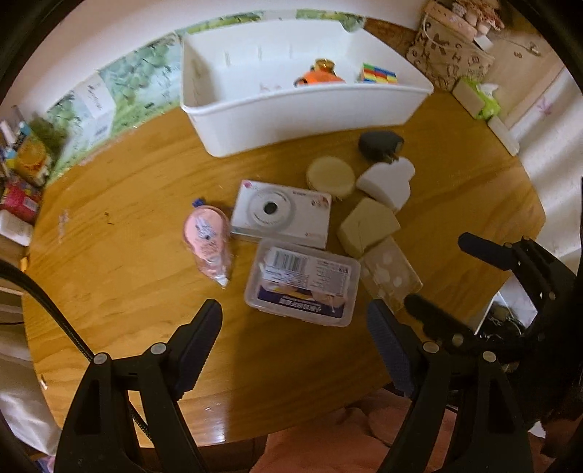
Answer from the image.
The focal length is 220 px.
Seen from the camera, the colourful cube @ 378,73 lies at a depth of 241 mm.
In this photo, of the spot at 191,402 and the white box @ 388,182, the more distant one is the white box @ 388,182.
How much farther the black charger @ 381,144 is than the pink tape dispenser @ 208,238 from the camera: 37 mm.
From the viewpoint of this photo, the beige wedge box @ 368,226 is 202 mm away.
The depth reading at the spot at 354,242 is 196 mm.
